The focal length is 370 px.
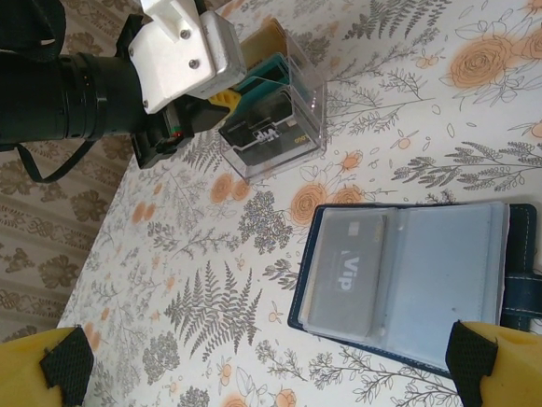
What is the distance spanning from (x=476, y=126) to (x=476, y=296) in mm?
120

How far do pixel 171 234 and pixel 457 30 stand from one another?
1.279ft

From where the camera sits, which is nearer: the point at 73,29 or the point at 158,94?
the point at 158,94

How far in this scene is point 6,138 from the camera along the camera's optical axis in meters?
0.22

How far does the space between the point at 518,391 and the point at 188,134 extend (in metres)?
0.24

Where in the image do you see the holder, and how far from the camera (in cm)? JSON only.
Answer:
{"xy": [524, 260], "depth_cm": 19.4}

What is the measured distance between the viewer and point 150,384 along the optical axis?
1.281 feet

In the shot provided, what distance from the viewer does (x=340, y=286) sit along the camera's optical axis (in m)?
0.26

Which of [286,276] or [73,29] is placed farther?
[73,29]

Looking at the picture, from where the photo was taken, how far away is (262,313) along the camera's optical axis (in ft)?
1.05

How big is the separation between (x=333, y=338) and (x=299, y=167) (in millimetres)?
168

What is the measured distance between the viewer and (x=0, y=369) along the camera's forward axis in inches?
2.66

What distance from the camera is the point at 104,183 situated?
2.467 ft

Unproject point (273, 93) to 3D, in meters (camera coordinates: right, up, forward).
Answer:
(0.003, 0.102, 0.338)

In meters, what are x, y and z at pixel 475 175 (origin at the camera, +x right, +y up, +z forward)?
(0.134, 0.018, 0.238)

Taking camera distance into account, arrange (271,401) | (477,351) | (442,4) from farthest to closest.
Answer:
1. (442,4)
2. (271,401)
3. (477,351)

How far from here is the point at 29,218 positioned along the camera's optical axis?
66.5 centimetres

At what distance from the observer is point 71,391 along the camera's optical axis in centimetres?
8.4
